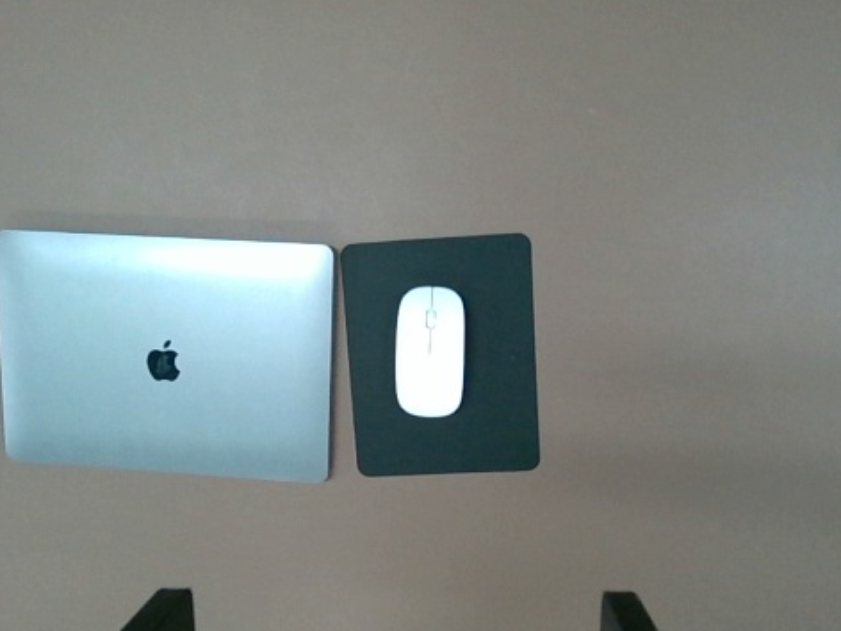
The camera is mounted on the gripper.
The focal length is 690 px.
From the fingertips, the distance to the white mouse comes to 426 mm.
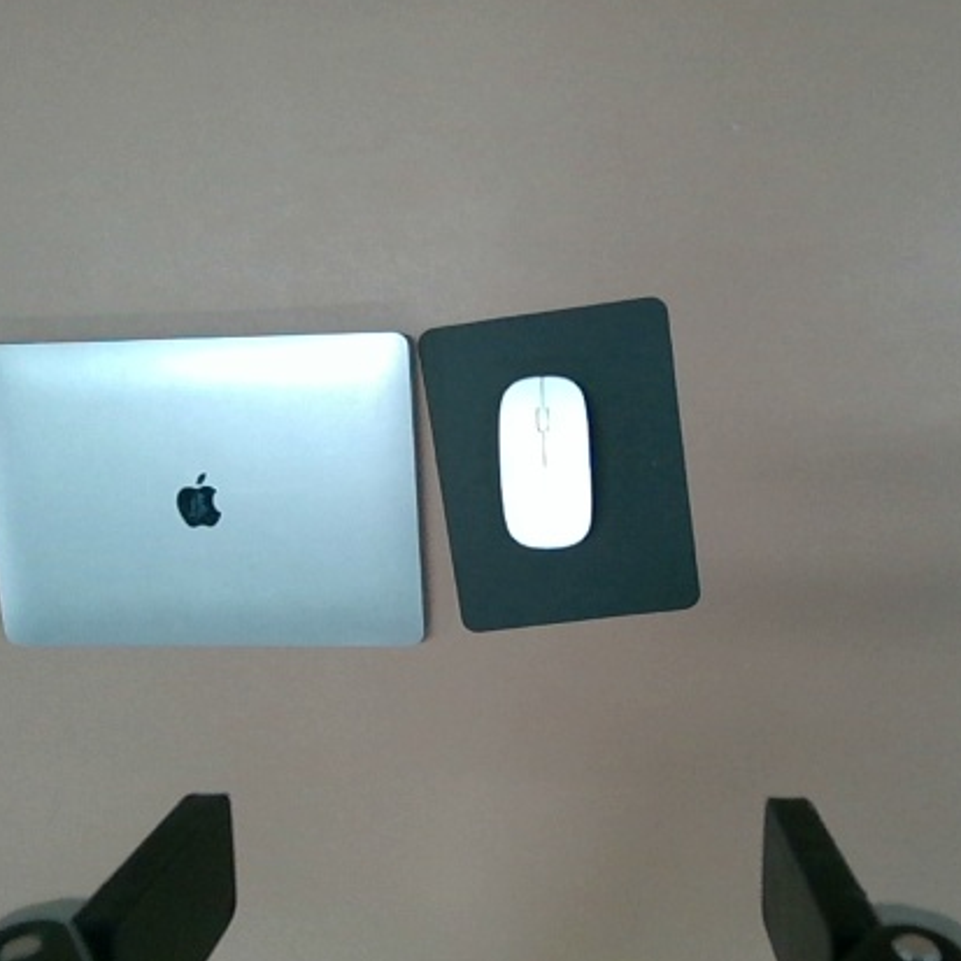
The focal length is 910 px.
From the fingertips, the distance to the mouse near (547, 461) comes to 424 mm.
